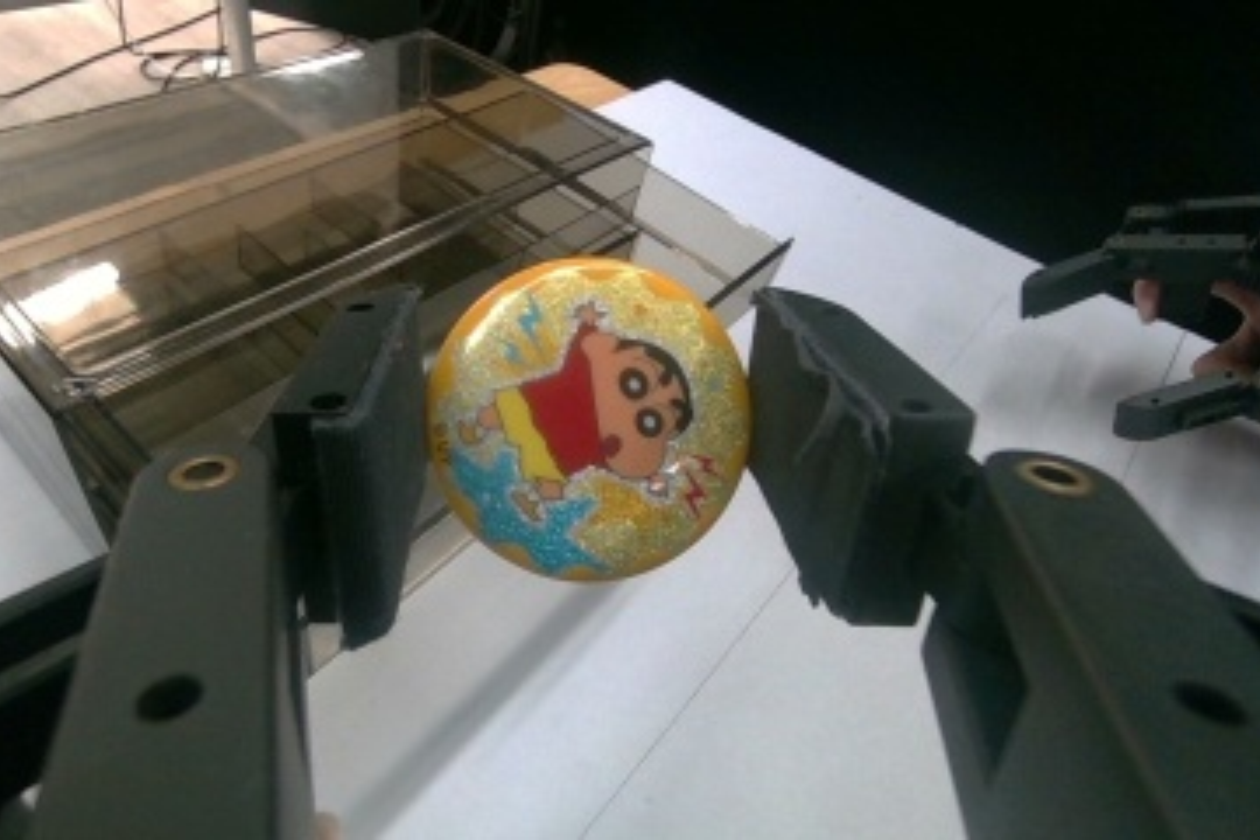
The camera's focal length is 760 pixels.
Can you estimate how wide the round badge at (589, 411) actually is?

About 1.6 in

